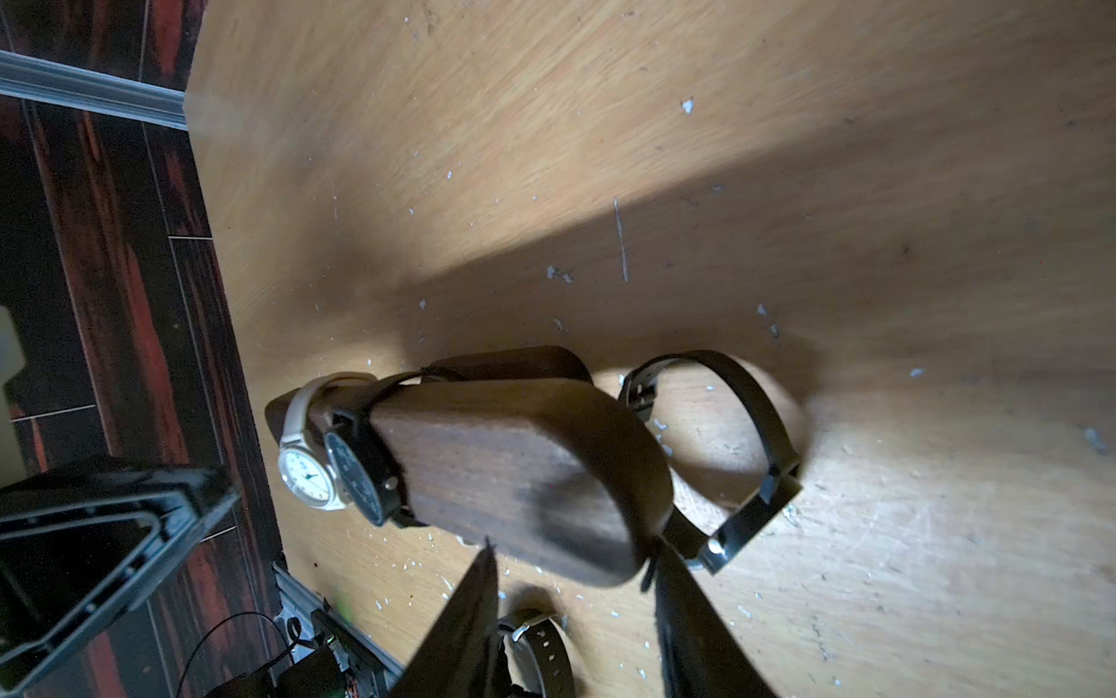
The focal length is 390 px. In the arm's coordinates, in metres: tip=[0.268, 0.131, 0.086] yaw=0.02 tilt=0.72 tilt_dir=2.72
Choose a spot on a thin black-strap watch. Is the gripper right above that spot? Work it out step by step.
Thin black-strap watch: pixel (775, 440)
Where the gripper would land: (568, 567)
Error right in the image ≈ 0.032 m
Error up in the image ≈ 0.020 m
Image right, in the arm's axes = (cos(yaw), sin(yaw)) = (cos(0.02), sin(0.02)) = (1.000, 0.020)
Image up, in the arm's axes = (-sin(yaw), cos(yaw)) = (-0.020, 1.000)
Move = error right × image right + error up × image up = 0.032 × (1.000, 0.020) + 0.020 × (-0.020, 1.000) = (0.032, 0.021) m
Target = tip + move = (0.268, 0.131) + (0.032, 0.021) = (0.300, 0.152) m
Length of the move = √(0.032² + 0.021²) = 0.038 m
Lined up (within 0.02 m)? 0.038 ≥ 0.02, so no
